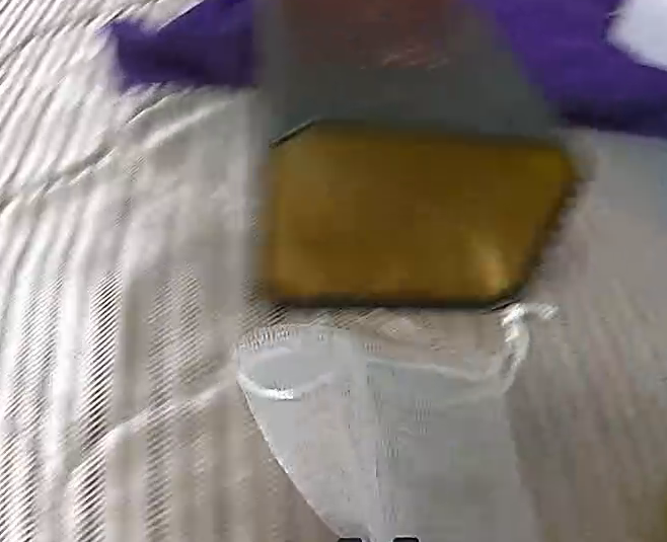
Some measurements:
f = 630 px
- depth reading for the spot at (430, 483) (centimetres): 14.0
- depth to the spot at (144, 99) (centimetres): 25.2
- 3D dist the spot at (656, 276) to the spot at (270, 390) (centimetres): 15.7
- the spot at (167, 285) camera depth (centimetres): 18.3
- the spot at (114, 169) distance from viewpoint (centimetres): 21.9
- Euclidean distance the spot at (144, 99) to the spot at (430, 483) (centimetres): 19.7
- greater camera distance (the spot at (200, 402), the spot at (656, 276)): spot at (656, 276)
